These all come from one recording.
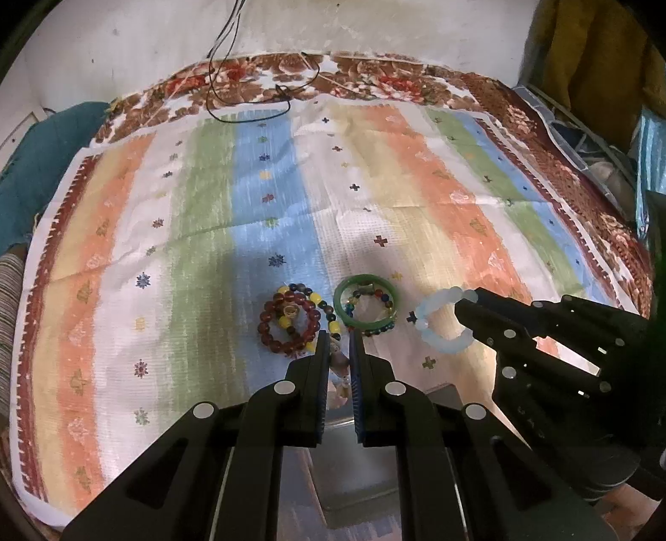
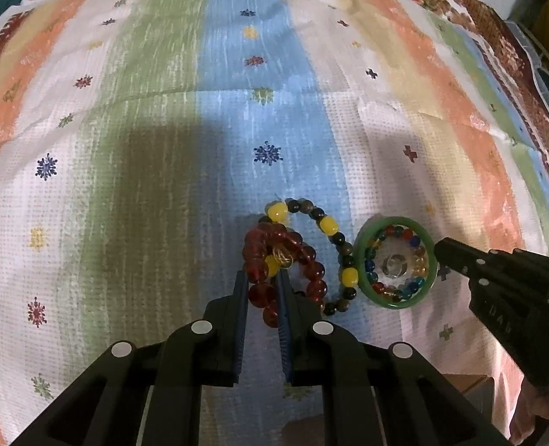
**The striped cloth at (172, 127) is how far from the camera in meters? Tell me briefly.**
It's about 0.186 m away.

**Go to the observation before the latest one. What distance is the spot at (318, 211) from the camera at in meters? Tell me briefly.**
I'd say 0.367 m.

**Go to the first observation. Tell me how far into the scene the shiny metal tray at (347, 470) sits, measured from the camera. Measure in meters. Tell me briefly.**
0.197 m from the camera.

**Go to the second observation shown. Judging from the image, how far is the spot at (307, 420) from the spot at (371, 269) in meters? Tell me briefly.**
Around 0.121 m, point to point.

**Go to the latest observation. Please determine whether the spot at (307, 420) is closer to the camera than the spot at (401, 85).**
yes

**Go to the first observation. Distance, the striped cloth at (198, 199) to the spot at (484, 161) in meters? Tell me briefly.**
Best guess: 0.627 m.

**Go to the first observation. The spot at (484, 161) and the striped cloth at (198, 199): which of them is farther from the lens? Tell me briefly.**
The spot at (484, 161), I'd say.

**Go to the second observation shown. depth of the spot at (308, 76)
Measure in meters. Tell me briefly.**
Somewhere near 0.229 m.

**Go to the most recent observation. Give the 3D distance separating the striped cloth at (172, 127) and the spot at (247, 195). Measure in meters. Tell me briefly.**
Roughly 0.084 m in a straight line.

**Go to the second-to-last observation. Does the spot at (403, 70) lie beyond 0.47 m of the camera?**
yes

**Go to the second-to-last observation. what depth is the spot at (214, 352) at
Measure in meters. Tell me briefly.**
That's 0.252 m.

